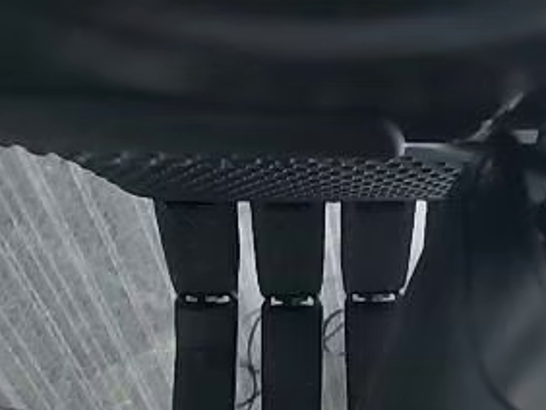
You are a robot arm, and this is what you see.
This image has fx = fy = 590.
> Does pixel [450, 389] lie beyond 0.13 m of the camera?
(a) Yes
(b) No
(b) No
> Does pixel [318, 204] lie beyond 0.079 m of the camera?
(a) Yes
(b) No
(a) Yes
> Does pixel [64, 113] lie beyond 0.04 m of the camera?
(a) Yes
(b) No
(a) Yes
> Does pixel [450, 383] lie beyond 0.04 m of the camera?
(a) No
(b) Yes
(b) Yes
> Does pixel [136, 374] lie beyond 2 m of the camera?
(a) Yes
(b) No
(b) No
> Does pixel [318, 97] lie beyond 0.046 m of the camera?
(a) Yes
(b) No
(a) Yes
